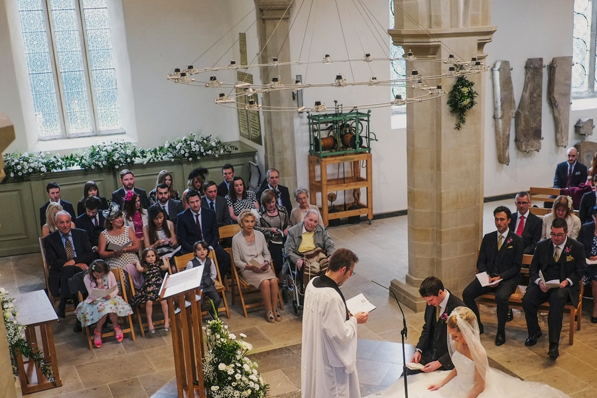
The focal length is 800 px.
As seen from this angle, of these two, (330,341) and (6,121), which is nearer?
(6,121)

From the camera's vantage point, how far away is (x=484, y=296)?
26.4 feet

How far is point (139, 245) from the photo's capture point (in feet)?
30.5

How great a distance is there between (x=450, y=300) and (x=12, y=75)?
8.51 meters

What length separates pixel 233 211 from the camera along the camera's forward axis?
405 inches

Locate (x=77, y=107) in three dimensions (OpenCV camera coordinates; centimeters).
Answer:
(-359, -148, 1348)

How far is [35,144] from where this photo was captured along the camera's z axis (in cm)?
1301

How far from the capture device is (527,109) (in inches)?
516

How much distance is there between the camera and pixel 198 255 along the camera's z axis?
849cm

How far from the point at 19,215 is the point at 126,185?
85.2 inches

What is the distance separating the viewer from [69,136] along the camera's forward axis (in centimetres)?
1351

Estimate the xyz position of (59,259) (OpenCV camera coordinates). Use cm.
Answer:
(-262, 68, 898)

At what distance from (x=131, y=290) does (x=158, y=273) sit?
0.33m

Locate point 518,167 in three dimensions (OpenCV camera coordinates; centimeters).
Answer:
(376, -54, 1342)

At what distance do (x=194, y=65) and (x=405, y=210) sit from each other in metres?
4.19

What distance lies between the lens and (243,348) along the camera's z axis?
6.85 m

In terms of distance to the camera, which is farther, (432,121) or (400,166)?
(400,166)

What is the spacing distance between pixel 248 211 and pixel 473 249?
2.60m

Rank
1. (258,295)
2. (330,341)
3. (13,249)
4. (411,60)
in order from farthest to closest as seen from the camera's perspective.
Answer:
(13,249), (258,295), (411,60), (330,341)

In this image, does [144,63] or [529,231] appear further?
[144,63]

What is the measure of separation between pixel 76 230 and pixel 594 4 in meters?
9.70

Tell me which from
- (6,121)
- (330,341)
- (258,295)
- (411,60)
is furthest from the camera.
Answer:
(258,295)

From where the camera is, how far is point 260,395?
22.1 feet
